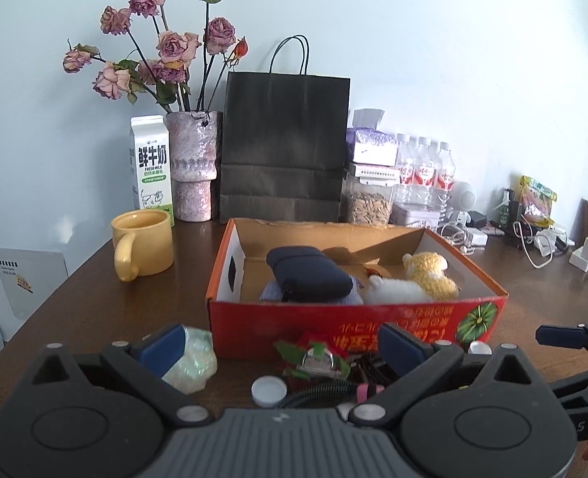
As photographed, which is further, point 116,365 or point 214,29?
point 214,29

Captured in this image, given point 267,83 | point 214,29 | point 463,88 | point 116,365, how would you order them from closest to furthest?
point 116,365 → point 214,29 → point 267,83 → point 463,88

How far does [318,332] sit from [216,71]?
0.612m

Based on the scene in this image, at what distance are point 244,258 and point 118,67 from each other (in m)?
0.428

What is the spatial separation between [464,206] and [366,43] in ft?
1.598

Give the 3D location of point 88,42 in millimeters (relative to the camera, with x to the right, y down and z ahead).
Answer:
(-547, -543, 547)

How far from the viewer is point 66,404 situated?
48 mm

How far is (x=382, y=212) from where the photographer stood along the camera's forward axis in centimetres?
64.6

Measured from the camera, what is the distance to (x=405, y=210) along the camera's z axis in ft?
2.092

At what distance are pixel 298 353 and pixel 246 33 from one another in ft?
2.256

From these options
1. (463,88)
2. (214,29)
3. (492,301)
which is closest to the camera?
(492,301)

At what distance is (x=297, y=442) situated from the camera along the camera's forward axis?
0.159ft

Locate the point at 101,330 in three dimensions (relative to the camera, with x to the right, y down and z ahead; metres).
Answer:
(-0.220, 0.104, 0.285)

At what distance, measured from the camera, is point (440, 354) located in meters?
0.085

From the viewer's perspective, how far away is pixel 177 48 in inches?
16.53

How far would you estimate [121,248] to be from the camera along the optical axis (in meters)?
0.348

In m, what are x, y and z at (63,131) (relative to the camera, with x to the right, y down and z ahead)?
(-0.645, -0.315, 0.633)

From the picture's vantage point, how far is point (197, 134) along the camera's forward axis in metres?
0.564

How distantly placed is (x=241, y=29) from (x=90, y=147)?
1.633ft

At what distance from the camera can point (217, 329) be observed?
10.02 inches

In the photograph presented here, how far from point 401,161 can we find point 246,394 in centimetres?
64.0

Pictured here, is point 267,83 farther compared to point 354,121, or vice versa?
point 354,121

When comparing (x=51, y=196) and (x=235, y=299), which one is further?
(x=51, y=196)
